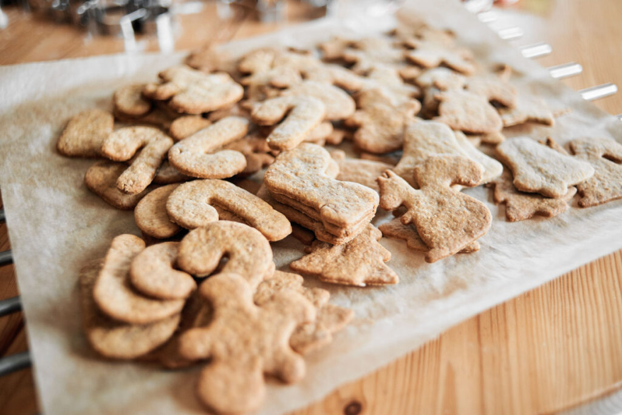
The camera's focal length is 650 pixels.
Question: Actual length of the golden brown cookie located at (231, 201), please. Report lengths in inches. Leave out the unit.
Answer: 2.5

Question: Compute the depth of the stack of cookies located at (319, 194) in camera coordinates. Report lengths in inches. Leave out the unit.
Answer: 13.0

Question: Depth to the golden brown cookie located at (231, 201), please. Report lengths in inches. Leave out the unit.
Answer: 13.4

